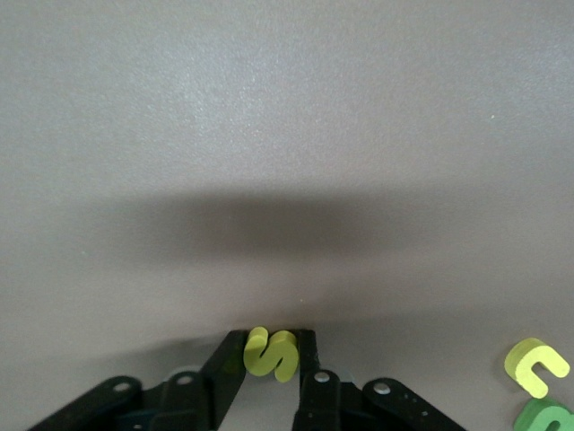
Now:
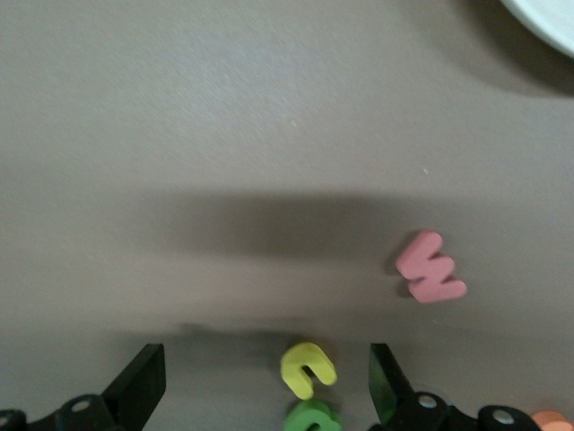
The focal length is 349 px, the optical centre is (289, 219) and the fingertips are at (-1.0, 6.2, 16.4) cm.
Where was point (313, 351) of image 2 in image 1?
[541, 345]
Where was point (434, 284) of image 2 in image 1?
out of view
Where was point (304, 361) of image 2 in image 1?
[536, 357]
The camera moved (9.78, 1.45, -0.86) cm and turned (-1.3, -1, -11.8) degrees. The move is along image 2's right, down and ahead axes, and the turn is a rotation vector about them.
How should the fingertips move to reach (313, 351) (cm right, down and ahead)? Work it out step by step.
In image 1: (541, 345)
Lens distortion: small
Corrected for the turn = (541, 345) rotated by (1.3, 1, 11.8) degrees = (517, 387)
Disparity in x = 517 - 313 = 204 px
Pixels from centre = 517 - 289 = 228 px
Depth = (focal length * move right - pixels from centre * move ahead) / disparity = (349 * 9.78 - 228 * (-0.86)) / 204 = (3413.22 - (-196.08)) / 204 = 3609.3 / 204 = 17.7 cm
Right of the camera = (x - centre x) * depth / focal length = (313 - 289) * 17.7 / 349 = 1.2 cm
Down from the camera = (y - centre y) * depth / focal length = (351 - 219) * 17.7 / 349 = 6.7 cm
From the fingertips = (right, down, depth) - fingertips = (1.2, 6.7, 17.7) - (-1.0, 6.2, 16.4) = (2.2, 0.5, 1.3) cm
Would the fingertips close on that exact spot? maybe
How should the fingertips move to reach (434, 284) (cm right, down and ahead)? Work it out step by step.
In image 1: out of view, so can't triangulate
Depth by eye ~ 16.7 cm
Right of the camera = (x - centre x) * depth / focal length = (434 - 289) * 16.7 / 349 = 6.9 cm
Down from the camera = (y - centre y) * depth / focal length = (284 - 219) * 16.7 / 349 = 3.1 cm
From the fingertips = (right, down, depth) - fingertips = (6.9, 3.1, 16.7) - (-1.0, 6.2, 16.4) = (7.9, -3.1, 0.3) cm
Would the fingertips close on that exact spot? no
